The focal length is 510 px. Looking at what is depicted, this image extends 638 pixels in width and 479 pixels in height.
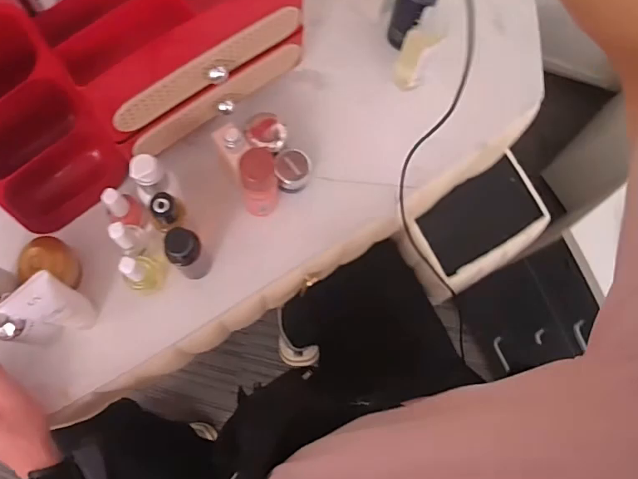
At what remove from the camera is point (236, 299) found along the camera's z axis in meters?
0.490

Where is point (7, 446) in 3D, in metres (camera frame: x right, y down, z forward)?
(-0.274, 0.196, 0.373)

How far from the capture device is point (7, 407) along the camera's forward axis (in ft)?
1.239

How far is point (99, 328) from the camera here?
1.522 feet

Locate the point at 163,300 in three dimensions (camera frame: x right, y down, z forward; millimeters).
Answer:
(-150, 61, 479)

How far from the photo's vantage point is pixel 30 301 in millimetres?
348

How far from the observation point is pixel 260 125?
1.623ft

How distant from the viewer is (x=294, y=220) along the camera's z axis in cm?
50.6

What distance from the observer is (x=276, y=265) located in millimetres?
503

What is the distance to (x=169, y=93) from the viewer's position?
409 mm

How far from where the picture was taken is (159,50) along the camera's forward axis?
0.429 m

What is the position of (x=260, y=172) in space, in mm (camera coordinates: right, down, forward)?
(-50, -57, 434)
